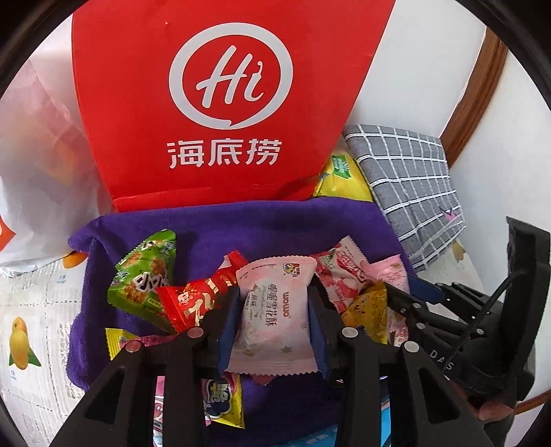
In camera coordinates, the pale pink pastry packet seen at 275,316 has a depth of 101 mm.
Between the point at 353,309 and the point at 432,319, the one that lies farther from the camera is the point at 353,309.
Measured from the camera, the closer of the point at 269,282 and the point at 341,114 is the point at 269,282.
Measured in 3D, the distance from the point at 200,111 to the pale pink pastry packet seen at 275,316 is 141 mm.
